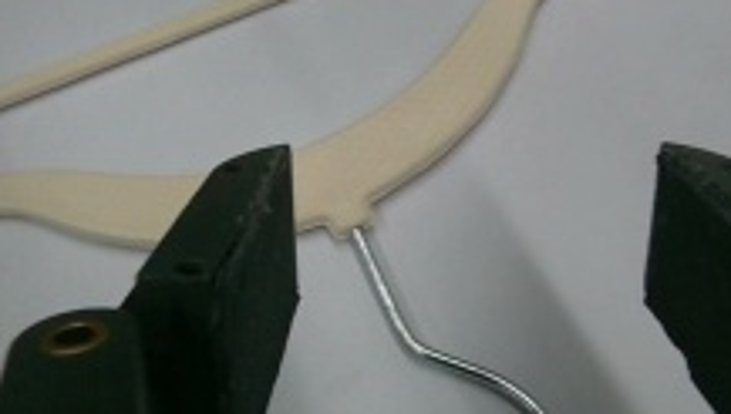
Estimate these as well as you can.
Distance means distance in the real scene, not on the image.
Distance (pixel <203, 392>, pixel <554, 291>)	89 mm
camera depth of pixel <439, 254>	150 mm
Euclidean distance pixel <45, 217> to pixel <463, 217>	91 mm
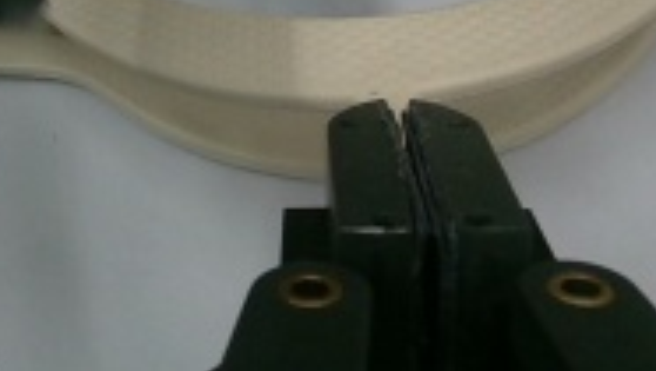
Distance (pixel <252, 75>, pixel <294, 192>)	32 mm
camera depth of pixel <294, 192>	143 mm
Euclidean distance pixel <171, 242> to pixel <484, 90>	64 mm
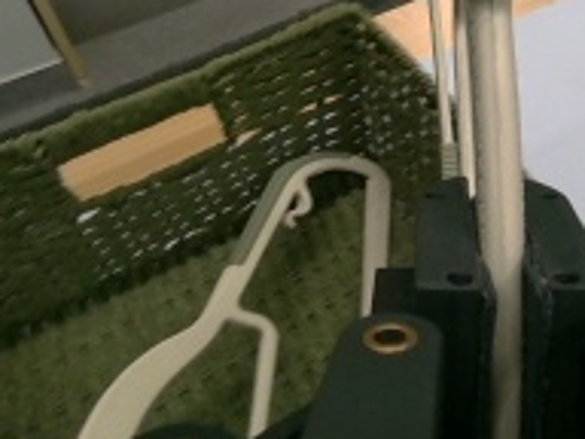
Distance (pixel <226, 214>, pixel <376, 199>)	90 mm
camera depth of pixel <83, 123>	331 mm
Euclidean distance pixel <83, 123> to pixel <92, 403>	142 mm
